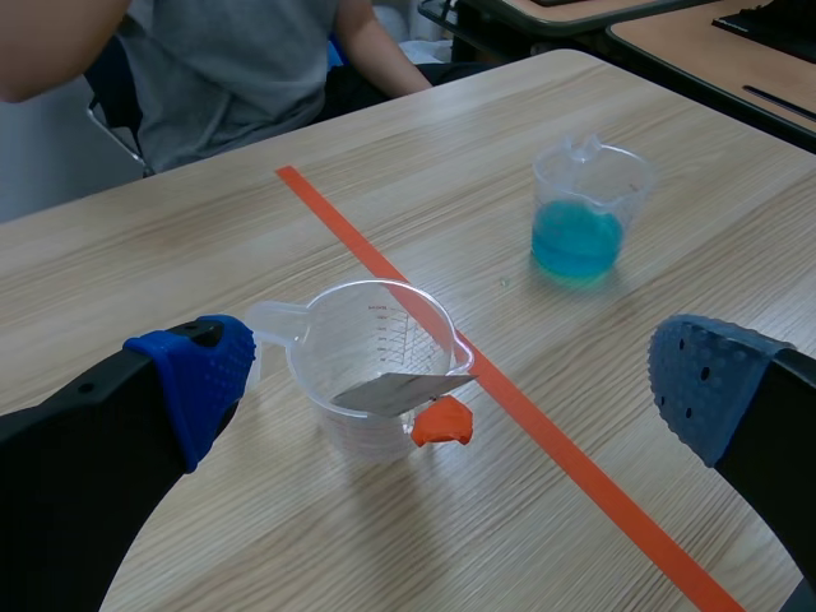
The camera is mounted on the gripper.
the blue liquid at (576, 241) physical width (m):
0.07
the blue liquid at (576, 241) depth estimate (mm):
404
